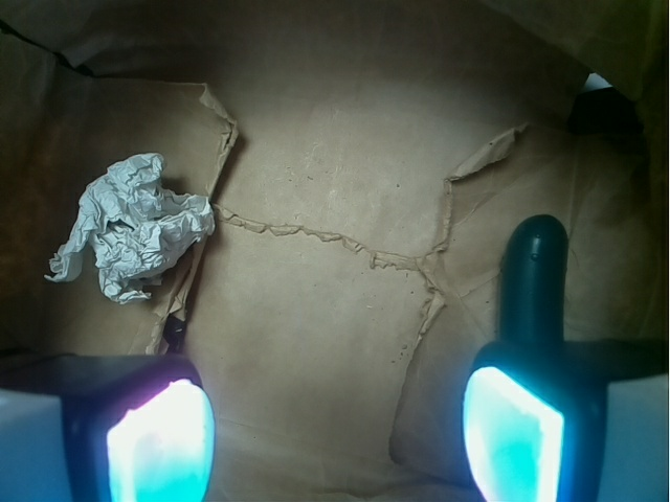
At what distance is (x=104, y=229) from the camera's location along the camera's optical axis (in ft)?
0.42

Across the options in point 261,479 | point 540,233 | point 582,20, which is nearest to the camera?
point 582,20

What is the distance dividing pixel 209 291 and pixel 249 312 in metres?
0.02

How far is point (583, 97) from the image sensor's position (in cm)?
12.5

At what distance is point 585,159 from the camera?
0.415ft

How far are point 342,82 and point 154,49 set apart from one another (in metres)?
0.09

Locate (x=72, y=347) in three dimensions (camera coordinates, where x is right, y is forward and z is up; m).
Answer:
(-0.123, 0.165, -0.046)

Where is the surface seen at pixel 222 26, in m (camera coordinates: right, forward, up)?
(-0.041, 0.141, 0.098)

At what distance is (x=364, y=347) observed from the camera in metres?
0.15

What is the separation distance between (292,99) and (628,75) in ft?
0.41

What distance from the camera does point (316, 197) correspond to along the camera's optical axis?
153mm

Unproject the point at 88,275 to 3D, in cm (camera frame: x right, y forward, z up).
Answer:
(-11.3, 16.5, -1.0)

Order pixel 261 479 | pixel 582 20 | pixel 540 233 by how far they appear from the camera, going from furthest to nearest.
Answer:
1. pixel 261 479
2. pixel 540 233
3. pixel 582 20

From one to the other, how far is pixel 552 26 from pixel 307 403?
15.8 cm

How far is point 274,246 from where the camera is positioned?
155 millimetres

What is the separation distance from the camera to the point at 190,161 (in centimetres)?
15.9

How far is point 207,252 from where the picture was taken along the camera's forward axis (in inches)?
6.23

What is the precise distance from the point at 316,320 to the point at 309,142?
7.9 centimetres

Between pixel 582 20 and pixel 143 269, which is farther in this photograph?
pixel 143 269

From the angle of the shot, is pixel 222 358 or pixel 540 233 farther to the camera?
pixel 222 358

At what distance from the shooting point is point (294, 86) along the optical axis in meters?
0.15

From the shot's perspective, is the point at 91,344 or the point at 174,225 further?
the point at 91,344

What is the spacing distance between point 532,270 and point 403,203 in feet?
0.18
